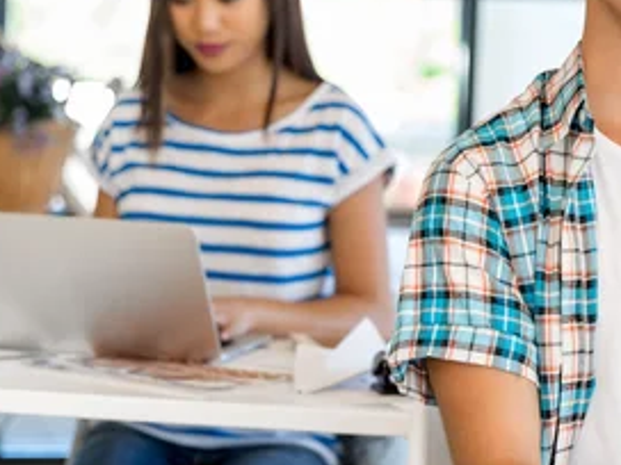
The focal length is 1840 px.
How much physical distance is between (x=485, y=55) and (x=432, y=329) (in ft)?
10.8

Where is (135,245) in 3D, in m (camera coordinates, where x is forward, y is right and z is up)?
(2.06, -0.19, -0.01)

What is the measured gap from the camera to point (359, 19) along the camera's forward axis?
194 inches

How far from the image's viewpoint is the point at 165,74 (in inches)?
105

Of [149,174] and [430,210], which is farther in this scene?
[149,174]

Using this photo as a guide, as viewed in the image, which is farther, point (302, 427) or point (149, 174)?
point (149, 174)

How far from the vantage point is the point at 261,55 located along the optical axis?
2.64 m

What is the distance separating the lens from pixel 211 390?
2.02 metres

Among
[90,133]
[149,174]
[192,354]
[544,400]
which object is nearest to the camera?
[544,400]

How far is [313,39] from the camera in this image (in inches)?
194

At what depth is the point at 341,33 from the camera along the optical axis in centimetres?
493

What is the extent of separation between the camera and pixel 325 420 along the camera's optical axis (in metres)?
1.95

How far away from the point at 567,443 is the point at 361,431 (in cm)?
30

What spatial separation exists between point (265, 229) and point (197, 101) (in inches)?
9.5

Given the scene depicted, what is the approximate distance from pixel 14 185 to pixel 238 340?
1667 mm

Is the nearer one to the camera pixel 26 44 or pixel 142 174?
pixel 142 174

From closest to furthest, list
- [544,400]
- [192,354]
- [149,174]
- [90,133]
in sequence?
[544,400], [192,354], [149,174], [90,133]

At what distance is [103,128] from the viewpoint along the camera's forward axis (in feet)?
8.90

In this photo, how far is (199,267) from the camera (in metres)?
2.07

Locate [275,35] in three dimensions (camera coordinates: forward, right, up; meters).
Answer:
(2.62, -0.05, 0.28)

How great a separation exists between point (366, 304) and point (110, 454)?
1.42 ft

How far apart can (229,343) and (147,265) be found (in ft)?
0.99

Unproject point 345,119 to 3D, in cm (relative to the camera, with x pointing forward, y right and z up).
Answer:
(258, 5, 16)
